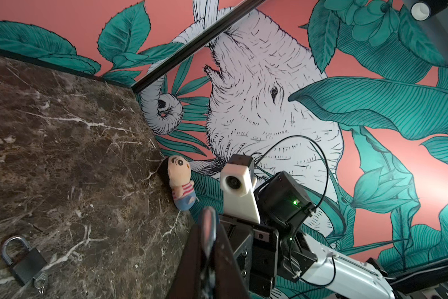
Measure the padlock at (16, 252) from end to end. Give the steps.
Real size ≈ 6.0 cm
Opposite edges: (6, 240), (35, 275)
Size in pixels = √((35 - 6)² + (275 - 240)²) = 45 px
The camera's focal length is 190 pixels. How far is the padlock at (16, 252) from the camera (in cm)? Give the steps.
Distance = focal length · real size / size in pixels = 190 · 6.0 / 45 = 25.3 cm
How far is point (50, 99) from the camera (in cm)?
42.2
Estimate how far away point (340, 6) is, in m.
0.65
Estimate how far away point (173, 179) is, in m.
0.62
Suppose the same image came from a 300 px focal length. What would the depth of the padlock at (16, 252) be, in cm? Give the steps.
Distance = focal length · real size / size in pixels = 300 · 6.0 / 45 = 40.0 cm
